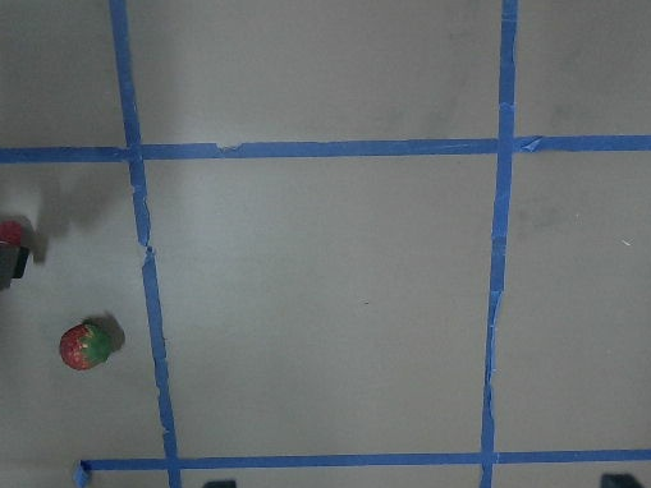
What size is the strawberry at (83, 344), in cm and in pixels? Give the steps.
Physical span ≈ 3.0 cm
Endpoints: (75, 326), (93, 365)
Apparent span = √((93 − 75)² + (365 − 326)²) = 43 px
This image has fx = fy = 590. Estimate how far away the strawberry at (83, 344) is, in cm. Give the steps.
Distance from the camera = focal length × physical span ÷ apparent span = 590 × 3.0 ÷ 43 = 41.2 cm
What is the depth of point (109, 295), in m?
0.416
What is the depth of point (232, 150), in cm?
38.7
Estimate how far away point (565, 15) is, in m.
0.365
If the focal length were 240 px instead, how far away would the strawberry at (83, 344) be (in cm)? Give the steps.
Distance from the camera = focal length × physical span ÷ apparent span = 240 × 3.0 ÷ 43 = 16.7 cm
